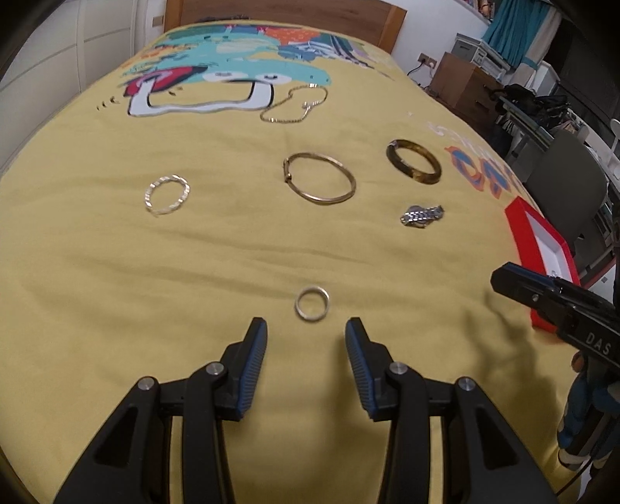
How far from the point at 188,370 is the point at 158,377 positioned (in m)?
0.020

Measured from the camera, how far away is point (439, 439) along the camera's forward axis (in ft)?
0.343

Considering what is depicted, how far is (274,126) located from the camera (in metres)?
0.235

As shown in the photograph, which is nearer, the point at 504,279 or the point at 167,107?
the point at 504,279

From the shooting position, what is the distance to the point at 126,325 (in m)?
0.110

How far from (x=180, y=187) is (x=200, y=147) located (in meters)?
0.058

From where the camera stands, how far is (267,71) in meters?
0.365

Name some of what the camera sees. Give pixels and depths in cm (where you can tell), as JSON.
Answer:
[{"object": "gold chain", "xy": [296, 109]}, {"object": "gold bangle", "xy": [319, 182]}, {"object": "small silver ring", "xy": [312, 304]}, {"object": "twisted silver ring", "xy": [167, 193]}, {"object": "silver watch", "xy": [422, 215], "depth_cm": 20.6}, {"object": "dark amber bangle", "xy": [414, 162]}]

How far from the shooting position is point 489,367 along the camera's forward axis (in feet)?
0.448

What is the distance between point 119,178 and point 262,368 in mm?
207

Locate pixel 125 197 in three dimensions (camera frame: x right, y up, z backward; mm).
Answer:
(-152, 53, -152)

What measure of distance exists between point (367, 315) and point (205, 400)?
0.362 feet

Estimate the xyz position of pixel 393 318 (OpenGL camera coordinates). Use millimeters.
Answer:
(57, -37, -147)

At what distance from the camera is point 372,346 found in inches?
3.67

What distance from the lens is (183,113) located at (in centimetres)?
23.0

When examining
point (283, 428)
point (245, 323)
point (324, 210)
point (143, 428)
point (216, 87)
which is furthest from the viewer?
point (216, 87)

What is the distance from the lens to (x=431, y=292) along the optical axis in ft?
0.535

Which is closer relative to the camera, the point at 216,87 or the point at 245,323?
the point at 245,323
